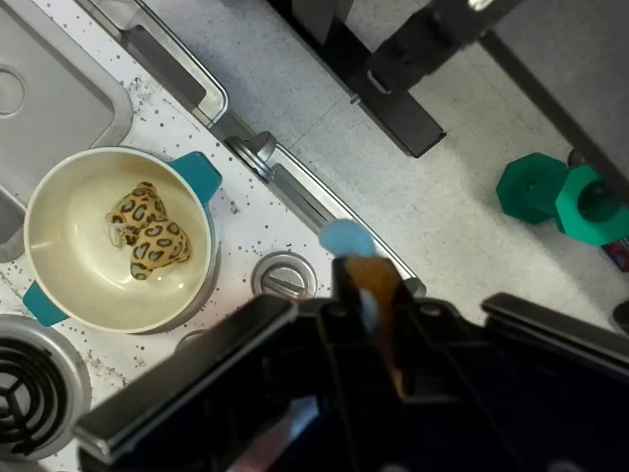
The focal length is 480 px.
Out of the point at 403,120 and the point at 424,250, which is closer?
the point at 403,120

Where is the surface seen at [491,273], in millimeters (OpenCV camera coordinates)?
(356, 76, 994)

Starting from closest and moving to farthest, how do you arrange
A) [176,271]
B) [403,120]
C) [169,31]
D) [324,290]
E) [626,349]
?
[626,349] → [176,271] → [324,290] → [169,31] → [403,120]

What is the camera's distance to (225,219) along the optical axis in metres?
0.381

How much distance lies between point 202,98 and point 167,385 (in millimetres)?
431

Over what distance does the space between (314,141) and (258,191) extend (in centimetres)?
58.0

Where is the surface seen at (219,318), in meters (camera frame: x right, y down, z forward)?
(-0.079, 0.069, 0.397)

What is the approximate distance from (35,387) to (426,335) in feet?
1.281

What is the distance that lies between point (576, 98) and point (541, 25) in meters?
0.029

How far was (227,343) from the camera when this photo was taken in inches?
4.25

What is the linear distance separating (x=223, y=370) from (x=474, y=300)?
38.28 inches

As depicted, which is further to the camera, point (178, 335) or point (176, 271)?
point (178, 335)

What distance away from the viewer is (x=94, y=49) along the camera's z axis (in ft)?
1.165

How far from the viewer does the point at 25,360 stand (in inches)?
15.22

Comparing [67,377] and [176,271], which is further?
[67,377]

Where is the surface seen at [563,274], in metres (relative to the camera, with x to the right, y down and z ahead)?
(0.496, 0.077, 0.997)

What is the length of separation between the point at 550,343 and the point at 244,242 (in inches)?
11.50

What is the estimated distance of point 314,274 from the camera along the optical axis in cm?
38.5

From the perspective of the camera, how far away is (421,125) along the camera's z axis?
905 mm

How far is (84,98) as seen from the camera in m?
0.426

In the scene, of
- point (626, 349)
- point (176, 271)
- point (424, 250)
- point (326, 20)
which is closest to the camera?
point (626, 349)

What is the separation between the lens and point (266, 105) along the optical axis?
36.24 inches

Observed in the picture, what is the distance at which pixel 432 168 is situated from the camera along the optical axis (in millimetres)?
951
